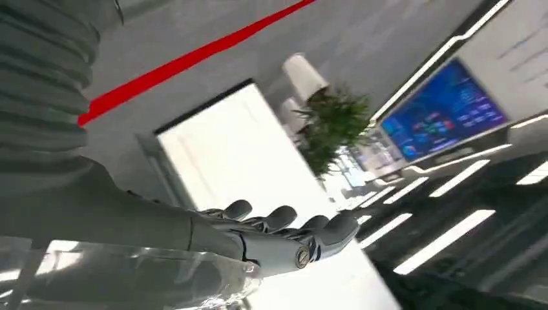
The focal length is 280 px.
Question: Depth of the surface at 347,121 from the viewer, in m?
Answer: around 2.47 m

